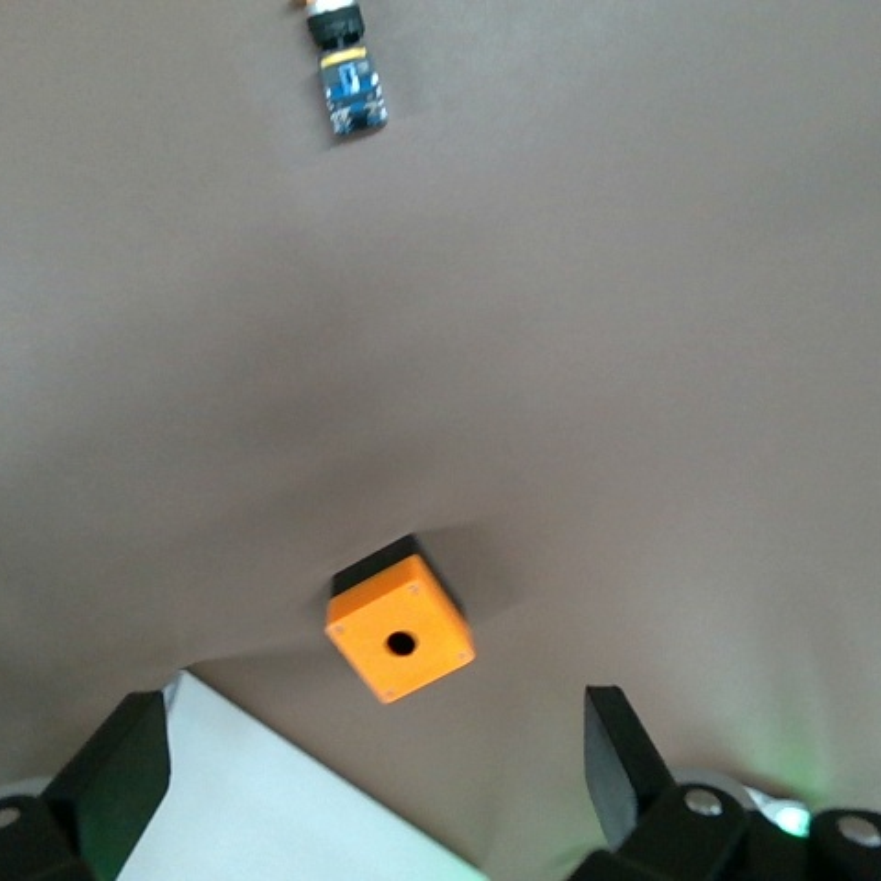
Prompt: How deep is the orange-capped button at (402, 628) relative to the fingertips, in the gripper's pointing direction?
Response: Roughly 11.7 inches.

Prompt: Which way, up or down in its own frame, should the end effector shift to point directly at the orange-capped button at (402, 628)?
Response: Down.

